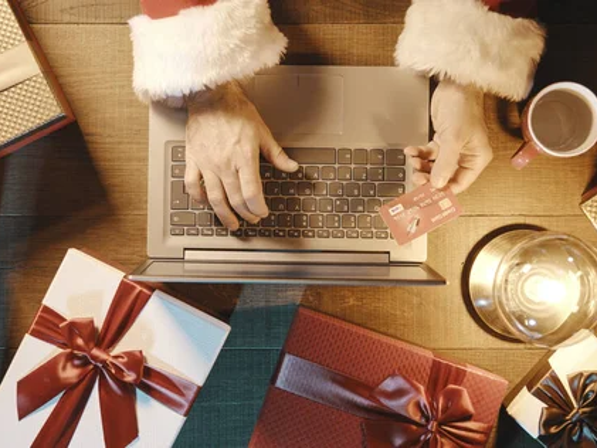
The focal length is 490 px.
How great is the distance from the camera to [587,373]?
0.80 m

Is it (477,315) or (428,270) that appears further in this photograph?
(477,315)

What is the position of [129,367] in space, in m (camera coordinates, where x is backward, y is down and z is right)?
(-0.71, 0.21, -0.25)

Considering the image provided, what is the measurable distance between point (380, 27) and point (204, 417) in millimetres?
731

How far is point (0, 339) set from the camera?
2.63 feet

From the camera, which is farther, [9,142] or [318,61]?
[318,61]

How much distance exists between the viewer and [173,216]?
743 millimetres

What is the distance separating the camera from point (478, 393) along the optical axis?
790 mm

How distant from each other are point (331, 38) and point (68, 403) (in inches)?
28.3

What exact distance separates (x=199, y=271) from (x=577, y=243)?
0.55m

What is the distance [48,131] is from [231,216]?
32 centimetres

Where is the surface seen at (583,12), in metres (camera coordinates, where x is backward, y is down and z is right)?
(-0.86, -0.36, 0.48)

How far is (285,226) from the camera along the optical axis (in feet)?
2.46

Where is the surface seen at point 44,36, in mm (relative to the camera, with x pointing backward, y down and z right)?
(-807, -319, -431)

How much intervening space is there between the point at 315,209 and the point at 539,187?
0.40 meters

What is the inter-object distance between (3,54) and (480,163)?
2.38 feet

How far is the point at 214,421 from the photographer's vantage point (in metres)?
0.84

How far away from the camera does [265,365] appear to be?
843mm

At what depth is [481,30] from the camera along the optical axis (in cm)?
68

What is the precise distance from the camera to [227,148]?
0.71m
